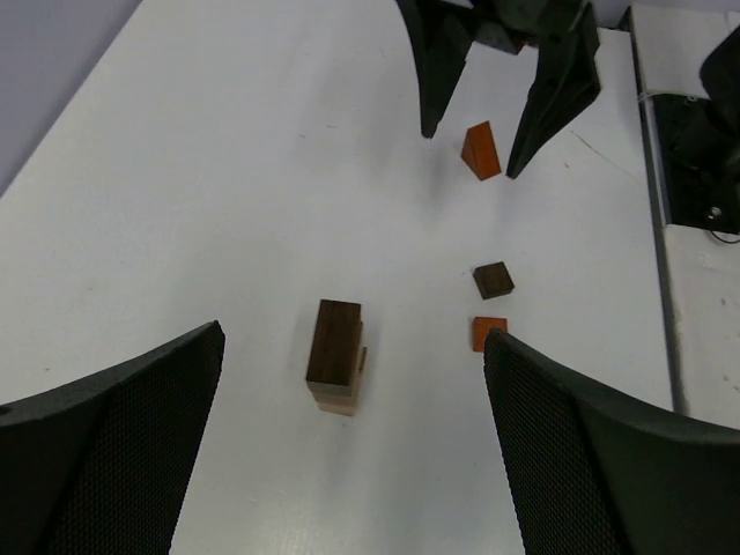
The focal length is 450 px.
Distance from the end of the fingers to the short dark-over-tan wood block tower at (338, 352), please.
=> 6.2in.
